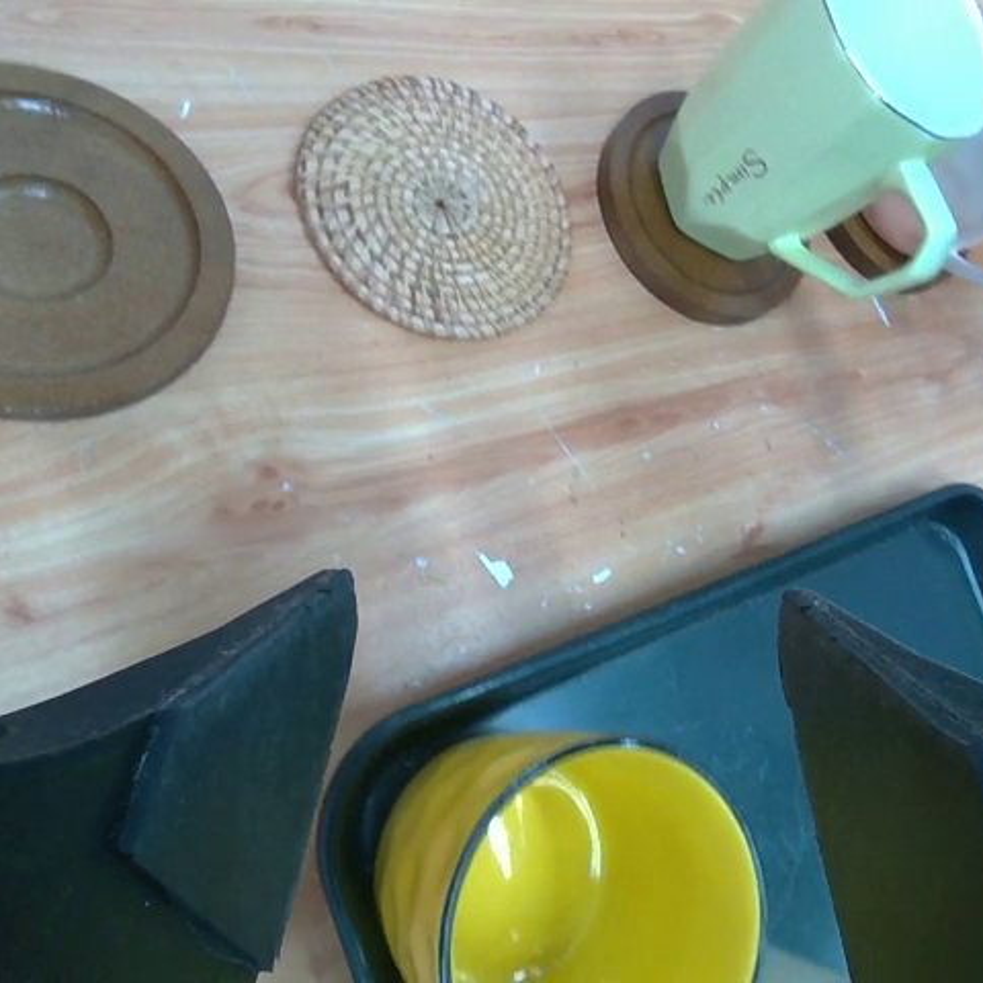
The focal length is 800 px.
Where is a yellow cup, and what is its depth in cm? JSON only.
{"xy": [551, 859], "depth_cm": 26.2}
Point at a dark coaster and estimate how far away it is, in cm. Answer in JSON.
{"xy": [70, 254], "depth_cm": 23.8}
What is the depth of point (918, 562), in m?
0.38
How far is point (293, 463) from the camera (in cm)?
26.2
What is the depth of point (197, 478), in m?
0.25
